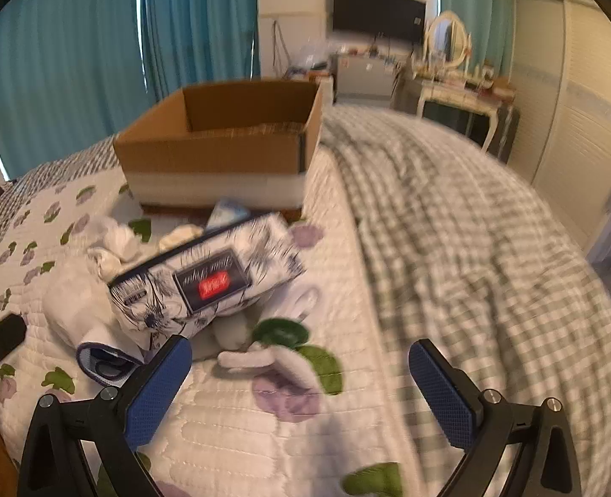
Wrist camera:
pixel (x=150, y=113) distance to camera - 26.7 centimetres
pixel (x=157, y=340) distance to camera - 12.8 centimetres
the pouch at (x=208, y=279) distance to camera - 13.4 centimetres
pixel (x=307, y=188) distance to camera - 32.9 centimetres
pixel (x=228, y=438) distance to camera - 12.2 centimetres
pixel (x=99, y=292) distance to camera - 16.9 centimetres
